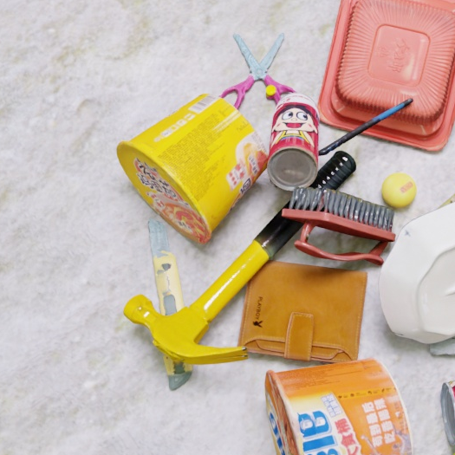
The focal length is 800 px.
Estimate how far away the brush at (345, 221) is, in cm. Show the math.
Edges: (281, 215), (395, 235)
Real size across the line of sight ≈ 12.4 cm
Size in pixels = √((395 − 281)² + (235 − 215)²) = 116 px
Distance from the camera = focal length × real size ÷ size in pixels = 800 × 12.4 ÷ 116 = 85.5 cm
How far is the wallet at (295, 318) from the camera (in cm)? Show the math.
Edges: (243, 305), (362, 319)
Real size across the line of sight ≈ 12.9 cm
Size in pixels = √((362 − 243)² + (319 − 305)²) = 120 px
Distance from the camera = focal length × real size ÷ size in pixels = 800 × 12.9 ÷ 120 = 86.0 cm
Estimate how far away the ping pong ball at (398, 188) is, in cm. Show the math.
Edges: (398, 172), (398, 209)
Real size across the line of sight ≈ 4.2 cm
Size in pixels = 209 − 172 = 37 px
Distance from the camera = focal length × real size ÷ size in pixels = 800 × 4.2 ÷ 37 = 90.8 cm
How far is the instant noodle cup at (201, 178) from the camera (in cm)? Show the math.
Edges: (117, 144), (210, 238)
Real size across the line of sight ≈ 14.1 cm
Size in pixels = √((210 − 117)² + (238 − 144)²) = 132 px
Distance from the camera = focal length × real size ÷ size in pixels = 800 × 14.1 ÷ 132 = 85.5 cm
